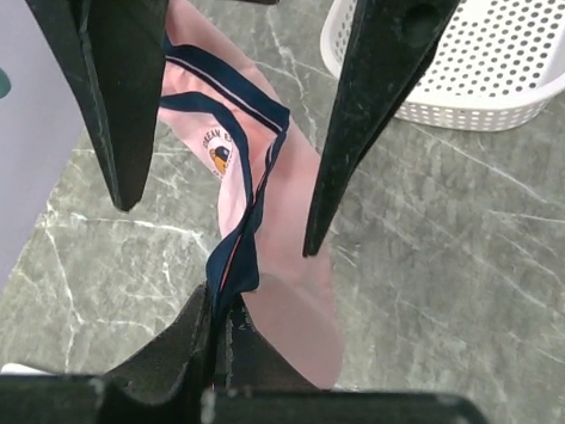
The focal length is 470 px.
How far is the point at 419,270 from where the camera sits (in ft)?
1.512

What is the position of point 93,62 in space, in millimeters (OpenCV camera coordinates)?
(-50, -39, 121)

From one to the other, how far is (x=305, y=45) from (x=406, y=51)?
0.537m

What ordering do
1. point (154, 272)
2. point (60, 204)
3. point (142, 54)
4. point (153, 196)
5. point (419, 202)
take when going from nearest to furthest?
point (142, 54) < point (419, 202) < point (154, 272) < point (153, 196) < point (60, 204)

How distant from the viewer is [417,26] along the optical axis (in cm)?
9.9

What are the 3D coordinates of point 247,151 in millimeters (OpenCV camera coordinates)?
(-14, -24, 191)

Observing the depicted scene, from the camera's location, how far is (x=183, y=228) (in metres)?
0.562

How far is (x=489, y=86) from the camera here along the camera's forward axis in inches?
19.96

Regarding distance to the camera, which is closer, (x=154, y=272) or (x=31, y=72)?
(x=154, y=272)

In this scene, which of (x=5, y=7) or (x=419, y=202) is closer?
(x=419, y=202)

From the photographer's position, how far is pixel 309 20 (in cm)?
62.3

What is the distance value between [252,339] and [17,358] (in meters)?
0.598

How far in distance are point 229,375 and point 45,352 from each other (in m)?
0.577

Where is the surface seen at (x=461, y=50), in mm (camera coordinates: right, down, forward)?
(192, -173, 533)

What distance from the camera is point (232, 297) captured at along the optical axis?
12.8cm

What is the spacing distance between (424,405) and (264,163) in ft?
0.530

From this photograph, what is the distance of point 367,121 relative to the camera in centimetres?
11.5

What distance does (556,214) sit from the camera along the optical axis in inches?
17.53

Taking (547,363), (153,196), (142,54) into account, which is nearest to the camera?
(142,54)

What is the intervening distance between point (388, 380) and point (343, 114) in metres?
0.371

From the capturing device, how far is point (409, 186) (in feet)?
1.630

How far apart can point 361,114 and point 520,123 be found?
1.361 ft
